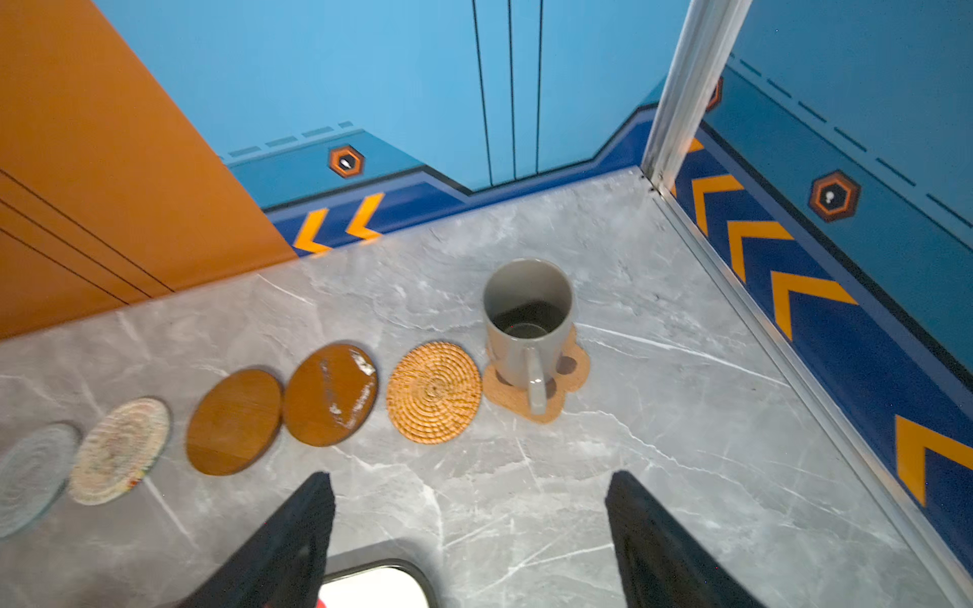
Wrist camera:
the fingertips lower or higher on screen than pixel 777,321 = lower
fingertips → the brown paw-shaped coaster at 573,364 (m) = 0.302
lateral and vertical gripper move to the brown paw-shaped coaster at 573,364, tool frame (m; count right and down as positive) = [0.112, 0.145]
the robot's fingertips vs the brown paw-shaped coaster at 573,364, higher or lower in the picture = lower
